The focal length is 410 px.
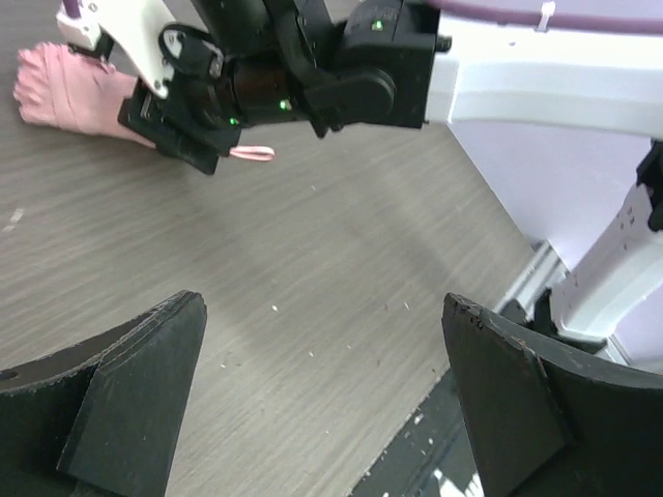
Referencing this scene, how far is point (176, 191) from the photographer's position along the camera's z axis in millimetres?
418

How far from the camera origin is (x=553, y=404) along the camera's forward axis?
76 mm

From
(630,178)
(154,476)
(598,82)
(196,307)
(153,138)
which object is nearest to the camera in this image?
(154,476)

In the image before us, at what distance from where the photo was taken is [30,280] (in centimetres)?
32.1

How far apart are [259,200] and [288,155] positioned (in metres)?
0.085

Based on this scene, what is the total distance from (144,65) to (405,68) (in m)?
0.186

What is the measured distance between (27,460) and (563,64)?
0.912 ft

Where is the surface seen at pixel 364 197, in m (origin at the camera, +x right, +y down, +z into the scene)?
(0.043, -0.074, 0.563)

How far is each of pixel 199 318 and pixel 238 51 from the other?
0.627ft

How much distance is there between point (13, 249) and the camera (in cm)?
32.3

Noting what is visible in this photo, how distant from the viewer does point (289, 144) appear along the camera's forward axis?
52.7 cm

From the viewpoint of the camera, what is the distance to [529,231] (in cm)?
78.6

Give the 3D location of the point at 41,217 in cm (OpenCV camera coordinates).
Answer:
(-24.7, -2.8, 34.2)

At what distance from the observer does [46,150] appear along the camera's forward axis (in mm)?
365

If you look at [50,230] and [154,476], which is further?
[50,230]

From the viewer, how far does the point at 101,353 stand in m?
0.087
